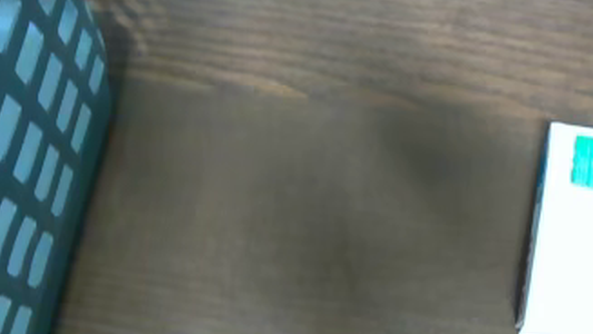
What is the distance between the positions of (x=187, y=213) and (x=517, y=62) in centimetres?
23.0

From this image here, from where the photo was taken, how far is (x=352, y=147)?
0.36 meters

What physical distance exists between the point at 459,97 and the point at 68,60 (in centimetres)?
22.4

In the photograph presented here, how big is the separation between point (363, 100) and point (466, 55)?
0.08 meters

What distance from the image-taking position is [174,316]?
1.076 ft

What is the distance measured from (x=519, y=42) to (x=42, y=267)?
313 mm

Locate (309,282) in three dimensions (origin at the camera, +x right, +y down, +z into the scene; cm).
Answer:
(0.8, 6.4, 32.9)

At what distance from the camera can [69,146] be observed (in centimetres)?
31.7

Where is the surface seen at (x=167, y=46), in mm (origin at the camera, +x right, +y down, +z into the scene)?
(-83, -79, 404)

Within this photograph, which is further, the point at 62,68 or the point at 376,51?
the point at 376,51

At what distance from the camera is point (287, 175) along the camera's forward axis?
1.171 ft

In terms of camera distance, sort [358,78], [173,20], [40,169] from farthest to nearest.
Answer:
[173,20] > [358,78] > [40,169]

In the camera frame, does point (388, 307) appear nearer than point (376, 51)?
Yes

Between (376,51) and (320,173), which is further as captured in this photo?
(376,51)

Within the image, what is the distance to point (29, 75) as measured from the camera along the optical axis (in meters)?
0.27

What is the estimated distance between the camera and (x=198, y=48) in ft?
1.32

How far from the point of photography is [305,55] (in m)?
0.39

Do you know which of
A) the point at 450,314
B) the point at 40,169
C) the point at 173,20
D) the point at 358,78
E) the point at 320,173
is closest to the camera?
the point at 40,169

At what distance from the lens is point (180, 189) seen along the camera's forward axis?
359 mm

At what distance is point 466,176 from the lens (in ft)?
1.13

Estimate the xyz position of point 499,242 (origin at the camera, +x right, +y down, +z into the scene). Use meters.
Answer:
(0.117, 0.043, 0.327)

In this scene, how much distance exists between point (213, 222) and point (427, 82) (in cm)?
16.0

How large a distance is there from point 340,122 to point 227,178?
7.7 centimetres
